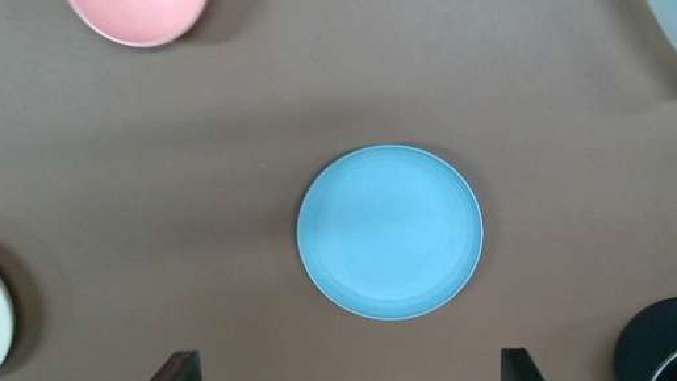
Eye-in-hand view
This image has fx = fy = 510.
Q1. Set the gripper width for the blue dish near column 388, row 231: how wide is it? No need to be exact.
A1. Just about 0.21m.

